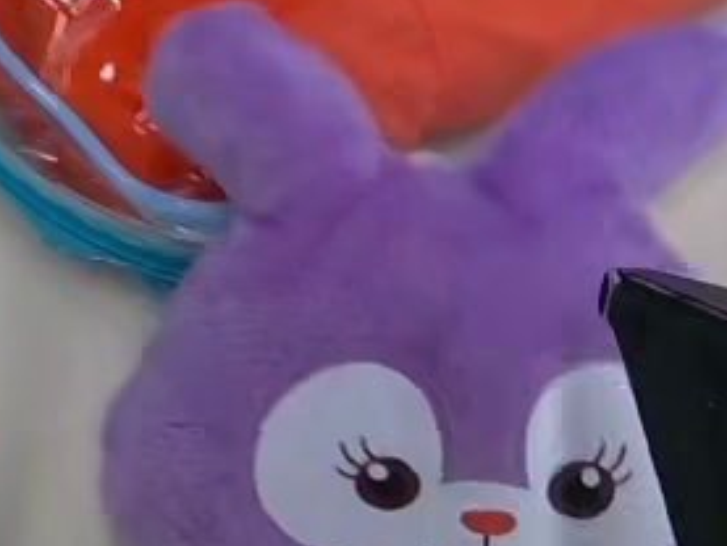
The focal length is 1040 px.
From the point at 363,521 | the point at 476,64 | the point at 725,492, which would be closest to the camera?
the point at 725,492

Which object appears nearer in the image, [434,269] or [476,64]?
[434,269]

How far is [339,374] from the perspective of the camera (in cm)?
13.8

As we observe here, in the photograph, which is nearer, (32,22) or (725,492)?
(725,492)

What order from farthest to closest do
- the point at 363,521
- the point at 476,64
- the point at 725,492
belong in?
the point at 476,64, the point at 363,521, the point at 725,492

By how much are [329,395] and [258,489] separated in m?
0.016

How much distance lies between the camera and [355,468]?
0.449 feet

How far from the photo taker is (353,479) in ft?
0.450

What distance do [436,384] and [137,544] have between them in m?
0.048

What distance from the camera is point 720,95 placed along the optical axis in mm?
155

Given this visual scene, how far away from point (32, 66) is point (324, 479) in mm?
118

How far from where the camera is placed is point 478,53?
0.204 m

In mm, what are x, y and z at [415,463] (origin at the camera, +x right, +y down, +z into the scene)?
(6, 24, 135)

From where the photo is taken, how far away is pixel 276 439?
13.9 centimetres

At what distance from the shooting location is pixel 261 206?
146 millimetres

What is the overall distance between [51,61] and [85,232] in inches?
1.53

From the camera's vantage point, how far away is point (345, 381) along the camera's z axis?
13.7 centimetres

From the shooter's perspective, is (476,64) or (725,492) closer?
(725,492)

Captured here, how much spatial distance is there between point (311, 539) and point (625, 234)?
59 mm

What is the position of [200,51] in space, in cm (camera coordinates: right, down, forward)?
(-2.4, -3.2, 14.8)

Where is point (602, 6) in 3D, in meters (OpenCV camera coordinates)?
(0.047, -0.053, 0.211)

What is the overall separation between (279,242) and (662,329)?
0.060m

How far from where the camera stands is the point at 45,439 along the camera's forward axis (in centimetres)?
18.8
